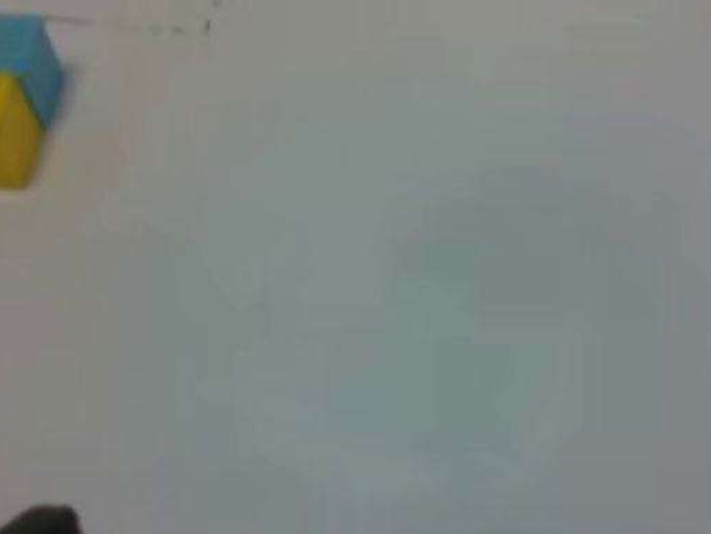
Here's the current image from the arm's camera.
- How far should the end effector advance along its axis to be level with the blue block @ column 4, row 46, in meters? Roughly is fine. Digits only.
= 0.35
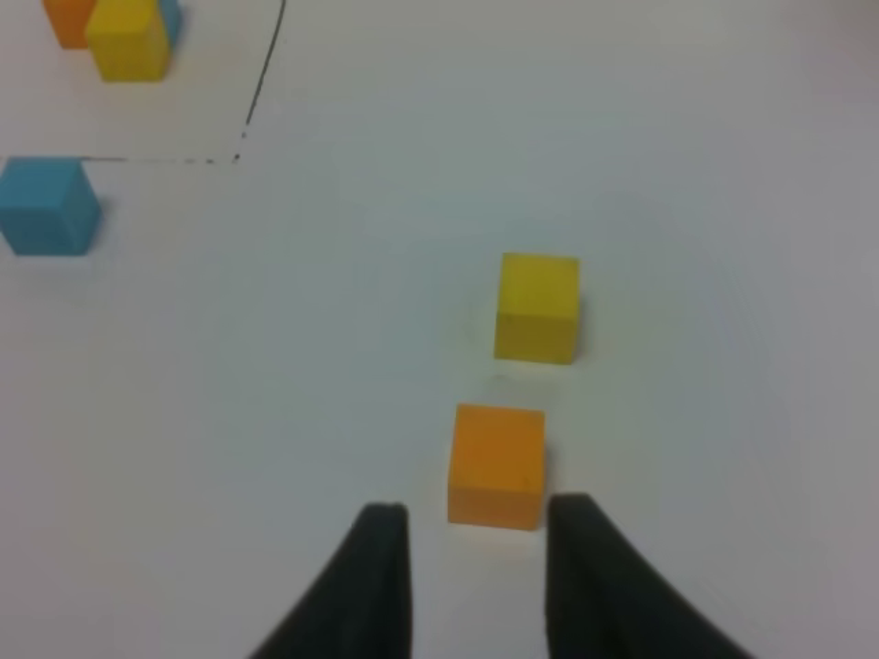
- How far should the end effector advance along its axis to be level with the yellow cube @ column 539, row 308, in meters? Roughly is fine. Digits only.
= 0.28
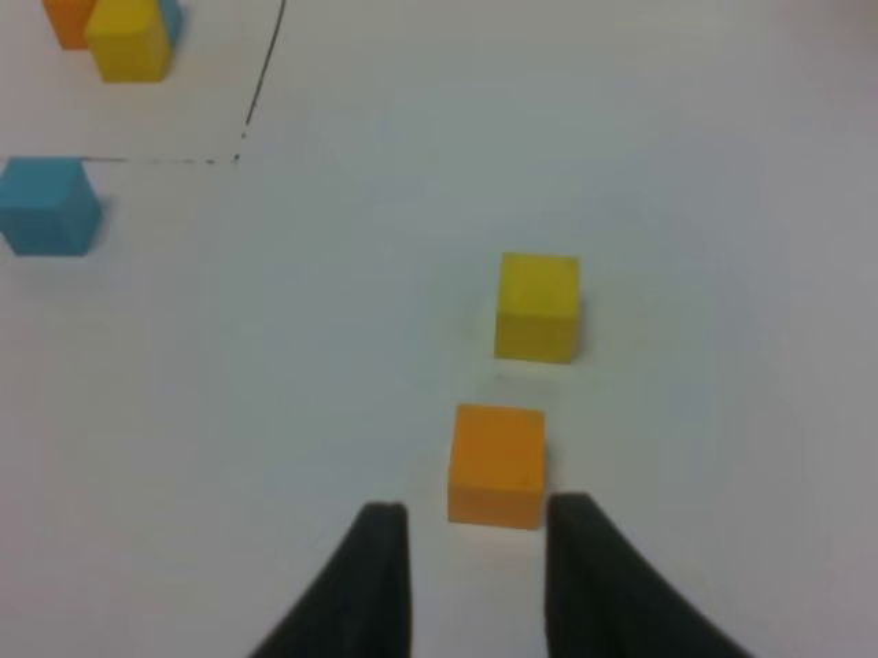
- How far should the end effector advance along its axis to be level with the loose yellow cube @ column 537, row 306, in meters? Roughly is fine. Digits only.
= 0.29
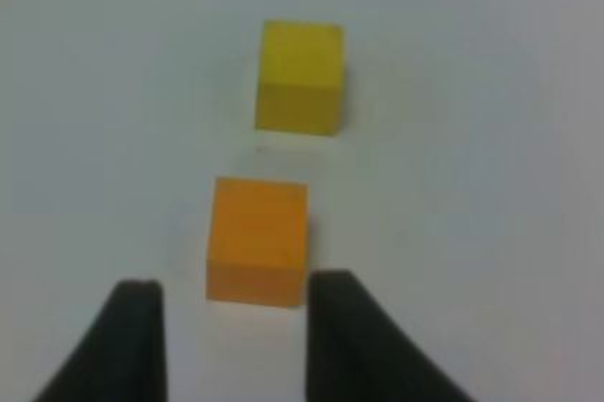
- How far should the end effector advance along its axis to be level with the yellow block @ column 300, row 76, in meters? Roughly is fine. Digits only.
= 0.28
